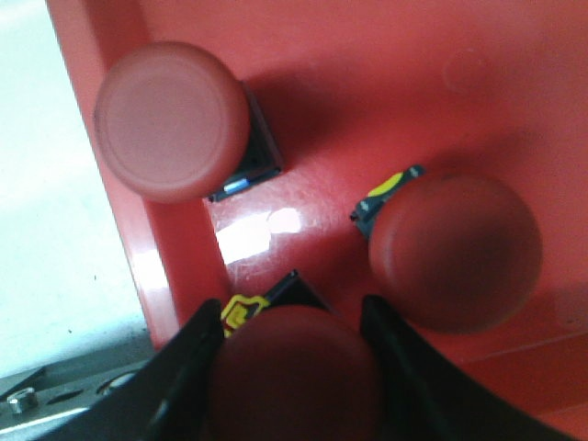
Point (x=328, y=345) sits 9.0 cm from the camera.
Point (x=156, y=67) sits 10.7 cm from the camera.
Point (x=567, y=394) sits 14.9 cm from the camera.
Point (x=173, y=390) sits 7.4 cm from the camera.
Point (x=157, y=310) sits 15.8 cm from the camera.
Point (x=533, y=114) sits 17.2 cm from the camera.
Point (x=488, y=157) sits 17.4 cm from the camera.
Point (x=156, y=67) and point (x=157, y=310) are 8.7 cm apart.
